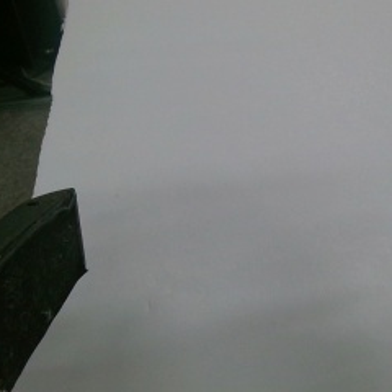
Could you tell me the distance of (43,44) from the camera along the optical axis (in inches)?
41.59

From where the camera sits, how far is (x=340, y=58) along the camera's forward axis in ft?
0.850

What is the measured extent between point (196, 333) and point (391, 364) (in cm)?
7.5

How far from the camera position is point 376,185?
0.181m

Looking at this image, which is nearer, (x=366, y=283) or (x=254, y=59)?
(x=366, y=283)

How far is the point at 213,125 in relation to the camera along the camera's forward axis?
21.8cm

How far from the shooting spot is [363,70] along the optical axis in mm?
248

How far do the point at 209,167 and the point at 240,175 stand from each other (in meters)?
0.018

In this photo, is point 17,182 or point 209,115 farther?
point 17,182

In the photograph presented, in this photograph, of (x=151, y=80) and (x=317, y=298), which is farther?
(x=151, y=80)

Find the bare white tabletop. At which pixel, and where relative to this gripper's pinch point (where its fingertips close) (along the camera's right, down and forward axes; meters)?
(265,123), offset (0.026, -0.047, 0.106)

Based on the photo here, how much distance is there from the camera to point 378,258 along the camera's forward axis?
0.507 ft

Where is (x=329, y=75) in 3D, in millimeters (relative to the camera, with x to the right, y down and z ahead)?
(95, -85, 246)

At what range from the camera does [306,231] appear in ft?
0.546

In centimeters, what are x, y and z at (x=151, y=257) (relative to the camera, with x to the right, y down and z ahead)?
(-2.0, 2.8, 16.2)

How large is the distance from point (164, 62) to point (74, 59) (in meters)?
0.068

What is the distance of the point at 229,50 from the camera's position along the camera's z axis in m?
0.271

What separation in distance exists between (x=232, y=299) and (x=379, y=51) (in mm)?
230
